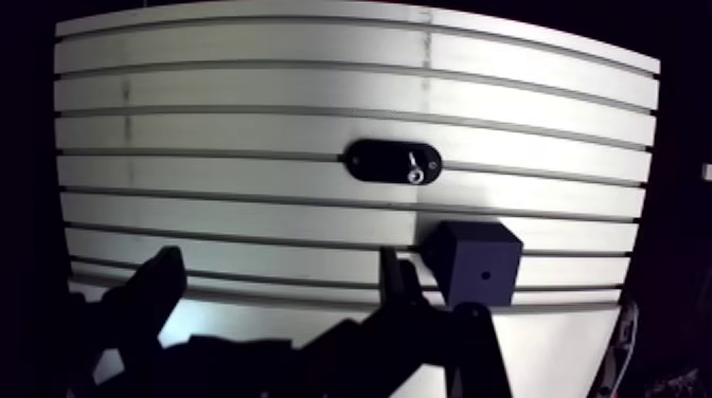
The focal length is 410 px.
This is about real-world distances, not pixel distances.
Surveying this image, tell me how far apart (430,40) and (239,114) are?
0.222 metres

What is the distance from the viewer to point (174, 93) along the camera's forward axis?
417 mm

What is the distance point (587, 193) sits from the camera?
0.451 metres

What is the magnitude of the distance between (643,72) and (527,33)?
7.40 inches

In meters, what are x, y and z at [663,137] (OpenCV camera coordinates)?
(1.265, -0.297, 1.269)

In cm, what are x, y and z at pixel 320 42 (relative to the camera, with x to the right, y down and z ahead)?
(-3.3, -17.8, 40.5)

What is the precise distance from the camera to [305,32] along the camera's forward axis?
0.402 metres

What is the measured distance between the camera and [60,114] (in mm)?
424

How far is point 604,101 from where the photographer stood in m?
0.424

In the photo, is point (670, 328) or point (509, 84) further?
point (670, 328)

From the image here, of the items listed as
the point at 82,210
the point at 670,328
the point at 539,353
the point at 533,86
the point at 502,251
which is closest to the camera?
the point at 502,251

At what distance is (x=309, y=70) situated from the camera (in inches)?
16.29

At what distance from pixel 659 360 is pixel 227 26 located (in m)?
2.390

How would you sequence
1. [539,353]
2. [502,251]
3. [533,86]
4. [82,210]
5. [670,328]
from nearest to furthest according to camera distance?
[502,251]
[533,86]
[82,210]
[539,353]
[670,328]

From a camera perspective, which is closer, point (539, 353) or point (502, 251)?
point (502, 251)

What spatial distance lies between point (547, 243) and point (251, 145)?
1.232 ft

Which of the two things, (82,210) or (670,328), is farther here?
(670,328)

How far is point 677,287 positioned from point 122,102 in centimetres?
215.8

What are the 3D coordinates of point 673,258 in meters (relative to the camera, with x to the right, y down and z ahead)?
(1.470, 0.223, 1.418)

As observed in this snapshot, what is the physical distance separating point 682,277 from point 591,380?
4.921ft

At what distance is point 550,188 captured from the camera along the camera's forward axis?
0.450m

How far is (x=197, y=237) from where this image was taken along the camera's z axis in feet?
1.542

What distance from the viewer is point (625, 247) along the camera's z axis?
471 mm
